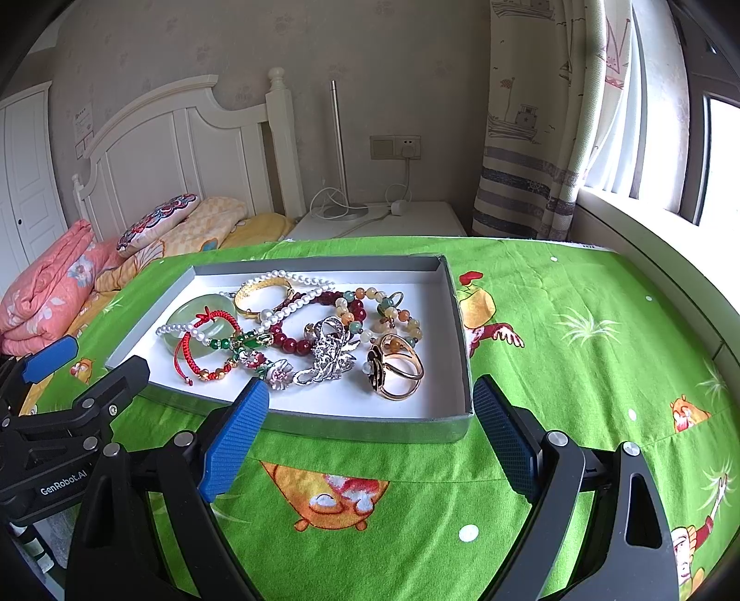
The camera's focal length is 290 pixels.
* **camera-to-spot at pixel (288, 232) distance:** 875mm
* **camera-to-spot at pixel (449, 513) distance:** 114mm
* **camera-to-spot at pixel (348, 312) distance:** 221mm
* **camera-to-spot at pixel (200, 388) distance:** 186mm
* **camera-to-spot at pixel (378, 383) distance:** 170mm
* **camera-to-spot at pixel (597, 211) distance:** 376mm
